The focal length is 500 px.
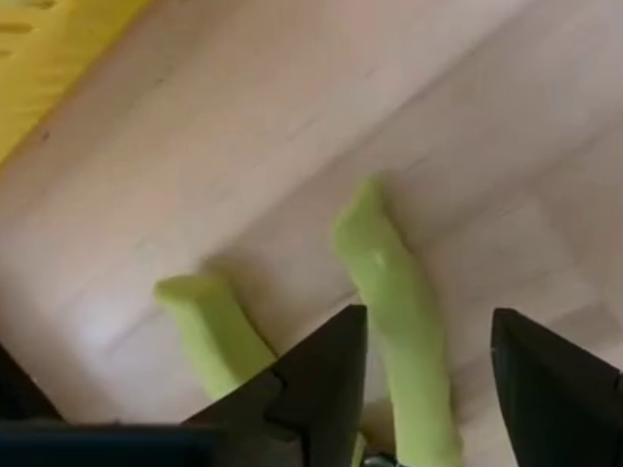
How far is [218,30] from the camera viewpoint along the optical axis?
0.13 metres

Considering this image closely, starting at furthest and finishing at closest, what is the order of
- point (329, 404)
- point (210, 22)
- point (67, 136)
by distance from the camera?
point (67, 136) → point (210, 22) → point (329, 404)

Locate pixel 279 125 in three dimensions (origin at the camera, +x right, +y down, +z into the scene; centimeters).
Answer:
(-0.7, -2.7, 13.0)

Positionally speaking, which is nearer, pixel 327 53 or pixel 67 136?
pixel 327 53

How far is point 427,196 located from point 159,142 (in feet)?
0.24

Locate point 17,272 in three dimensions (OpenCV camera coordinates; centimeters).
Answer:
(-9.0, 1.2, 16.8)

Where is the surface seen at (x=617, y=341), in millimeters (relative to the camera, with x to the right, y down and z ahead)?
(77, 27, 116)

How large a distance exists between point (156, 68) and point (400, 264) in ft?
0.27

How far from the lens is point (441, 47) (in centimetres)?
11.3

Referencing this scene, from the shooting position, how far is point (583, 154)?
10.9 centimetres

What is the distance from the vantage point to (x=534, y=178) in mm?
113

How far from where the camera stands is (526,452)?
3.18 inches

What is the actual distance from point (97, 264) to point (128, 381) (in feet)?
0.13

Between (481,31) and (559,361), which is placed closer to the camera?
(559,361)

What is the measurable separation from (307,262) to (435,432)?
2.21 inches

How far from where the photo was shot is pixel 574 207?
112mm

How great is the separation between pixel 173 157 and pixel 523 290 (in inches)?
3.90

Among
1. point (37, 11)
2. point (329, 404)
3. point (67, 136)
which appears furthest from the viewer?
point (67, 136)

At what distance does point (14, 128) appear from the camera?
14.3 centimetres

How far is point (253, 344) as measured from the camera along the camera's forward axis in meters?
0.14

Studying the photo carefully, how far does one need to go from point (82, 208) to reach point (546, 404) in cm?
13.5

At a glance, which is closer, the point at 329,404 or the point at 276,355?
the point at 329,404

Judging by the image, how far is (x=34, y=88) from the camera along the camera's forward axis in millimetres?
132
